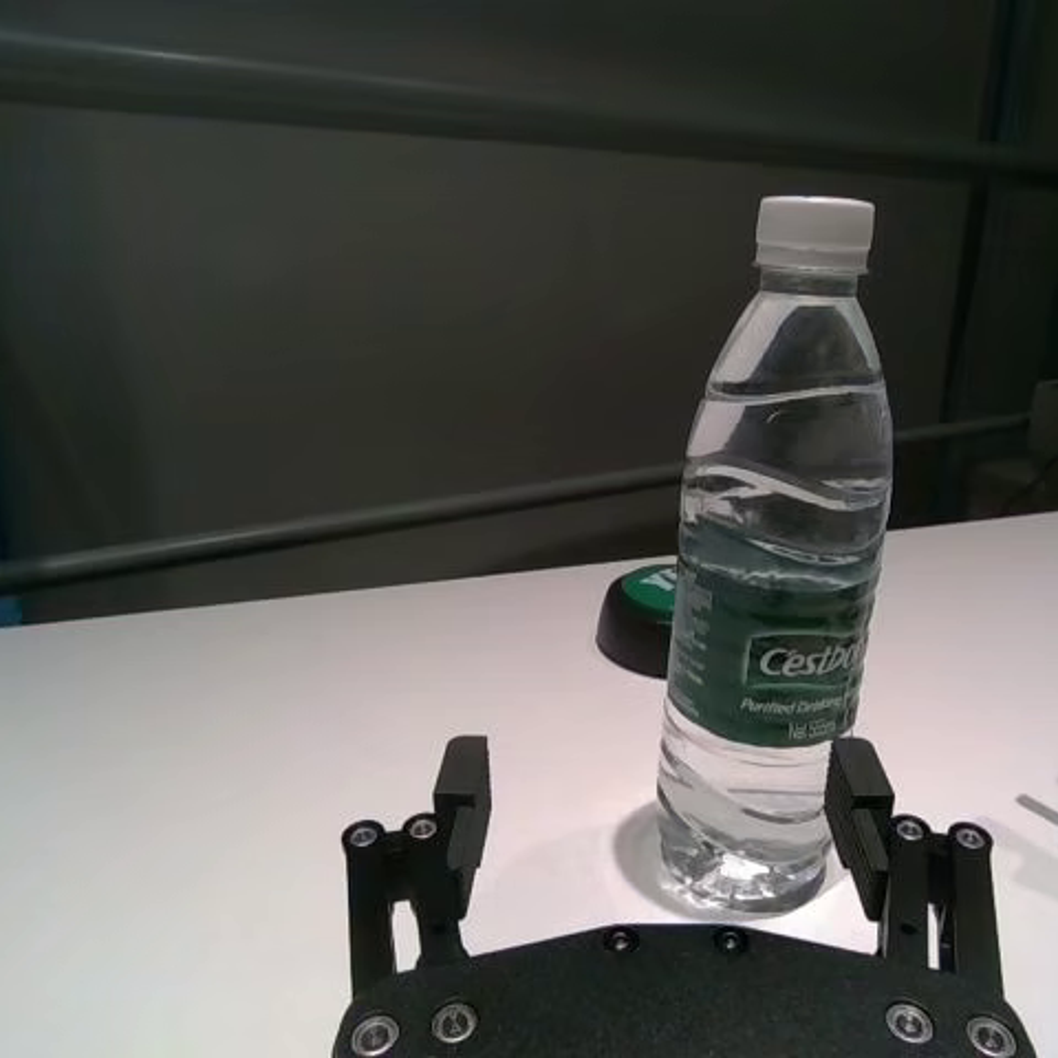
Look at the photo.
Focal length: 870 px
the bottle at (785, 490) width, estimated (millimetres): 62
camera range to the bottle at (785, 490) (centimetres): 25
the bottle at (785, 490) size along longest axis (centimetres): 23
